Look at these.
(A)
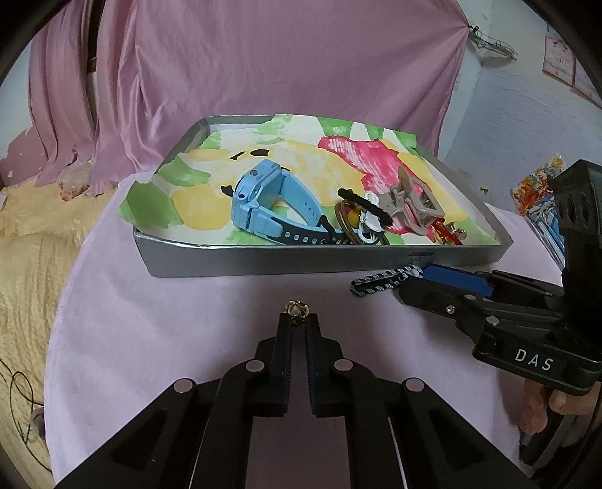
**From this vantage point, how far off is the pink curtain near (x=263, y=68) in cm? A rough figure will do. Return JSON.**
{"answer_cm": 61}

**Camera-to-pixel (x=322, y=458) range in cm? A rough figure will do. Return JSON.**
{"answer_cm": 8}

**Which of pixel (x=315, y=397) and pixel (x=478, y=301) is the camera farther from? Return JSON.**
{"answer": "pixel (x=478, y=301)"}

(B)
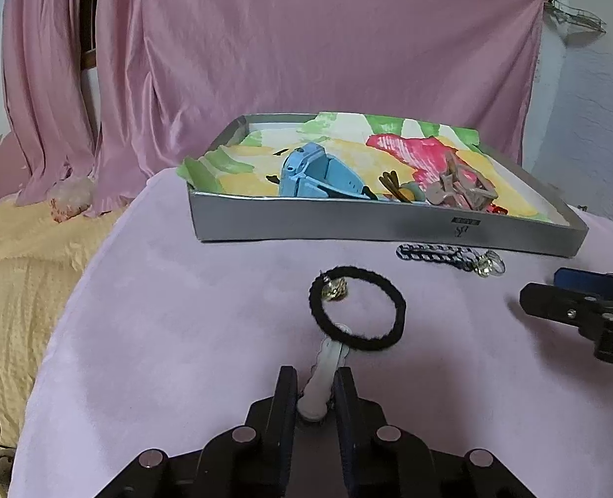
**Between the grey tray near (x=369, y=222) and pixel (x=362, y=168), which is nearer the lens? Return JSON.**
{"answer": "grey tray near (x=369, y=222)"}

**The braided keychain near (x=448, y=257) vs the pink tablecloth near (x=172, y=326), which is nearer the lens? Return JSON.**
{"answer": "pink tablecloth"}

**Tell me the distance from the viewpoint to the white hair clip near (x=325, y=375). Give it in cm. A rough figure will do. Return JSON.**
{"answer_cm": 12}

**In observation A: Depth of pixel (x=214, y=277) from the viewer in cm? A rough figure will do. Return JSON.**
{"answer_cm": 14}

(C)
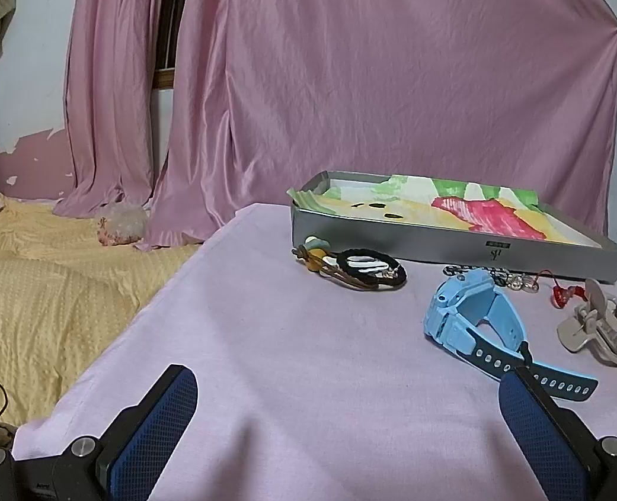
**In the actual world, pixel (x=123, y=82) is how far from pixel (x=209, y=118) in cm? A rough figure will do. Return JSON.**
{"answer_cm": 55}

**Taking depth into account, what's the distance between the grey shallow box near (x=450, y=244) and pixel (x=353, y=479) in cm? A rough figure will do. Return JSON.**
{"answer_cm": 22}

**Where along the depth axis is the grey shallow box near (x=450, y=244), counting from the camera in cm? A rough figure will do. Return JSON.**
{"answer_cm": 29}

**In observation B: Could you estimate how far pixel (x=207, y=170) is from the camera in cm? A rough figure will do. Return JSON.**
{"answer_cm": 23}

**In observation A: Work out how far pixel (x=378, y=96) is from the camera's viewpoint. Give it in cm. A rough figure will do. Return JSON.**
{"answer_cm": 75}

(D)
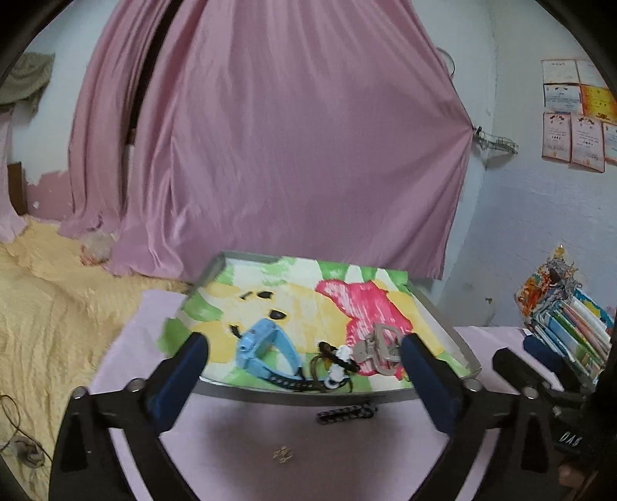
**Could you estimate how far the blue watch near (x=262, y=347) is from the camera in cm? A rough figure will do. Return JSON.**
{"answer_cm": 21}

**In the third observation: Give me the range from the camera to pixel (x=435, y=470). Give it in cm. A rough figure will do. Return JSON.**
{"answer_cm": 12}

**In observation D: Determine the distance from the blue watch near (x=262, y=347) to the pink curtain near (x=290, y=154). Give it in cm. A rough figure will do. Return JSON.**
{"answer_cm": 85}

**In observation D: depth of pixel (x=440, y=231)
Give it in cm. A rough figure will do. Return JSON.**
{"answer_cm": 109}

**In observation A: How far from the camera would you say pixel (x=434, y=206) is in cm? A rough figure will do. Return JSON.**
{"answer_cm": 19}

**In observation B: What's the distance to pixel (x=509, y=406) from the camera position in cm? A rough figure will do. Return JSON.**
{"answer_cm": 11}

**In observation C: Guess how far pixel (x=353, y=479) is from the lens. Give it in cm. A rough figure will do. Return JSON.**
{"answer_cm": 12}

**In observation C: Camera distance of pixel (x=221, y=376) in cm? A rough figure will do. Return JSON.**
{"answer_cm": 17}

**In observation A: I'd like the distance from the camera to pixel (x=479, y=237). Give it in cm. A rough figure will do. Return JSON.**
{"answer_cm": 21}

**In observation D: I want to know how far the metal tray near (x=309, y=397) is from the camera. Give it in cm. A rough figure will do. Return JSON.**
{"answer_cm": 17}

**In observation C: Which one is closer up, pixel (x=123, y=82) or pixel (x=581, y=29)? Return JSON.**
{"answer": "pixel (x=581, y=29)"}

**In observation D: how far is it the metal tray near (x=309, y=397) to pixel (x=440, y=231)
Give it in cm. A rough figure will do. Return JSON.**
{"answer_cm": 120}

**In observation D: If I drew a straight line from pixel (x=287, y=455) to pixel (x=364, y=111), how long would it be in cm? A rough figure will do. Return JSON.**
{"answer_cm": 111}

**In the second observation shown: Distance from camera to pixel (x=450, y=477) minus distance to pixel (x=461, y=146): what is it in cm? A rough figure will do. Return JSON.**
{"answer_cm": -33}

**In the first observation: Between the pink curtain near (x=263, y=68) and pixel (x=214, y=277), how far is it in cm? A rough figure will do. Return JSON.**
{"answer_cm": 85}

